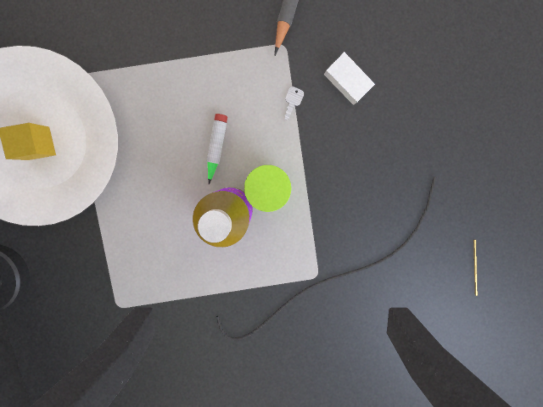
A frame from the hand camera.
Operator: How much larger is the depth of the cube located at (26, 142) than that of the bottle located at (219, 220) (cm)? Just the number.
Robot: 9.3
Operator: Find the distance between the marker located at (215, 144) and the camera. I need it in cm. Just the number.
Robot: 42.7
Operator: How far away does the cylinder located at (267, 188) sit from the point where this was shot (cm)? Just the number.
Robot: 38.2
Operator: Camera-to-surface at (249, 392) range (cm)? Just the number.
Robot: 48.0
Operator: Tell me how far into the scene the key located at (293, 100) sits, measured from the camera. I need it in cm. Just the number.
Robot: 43.6
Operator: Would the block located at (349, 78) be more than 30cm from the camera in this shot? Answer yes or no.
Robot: yes
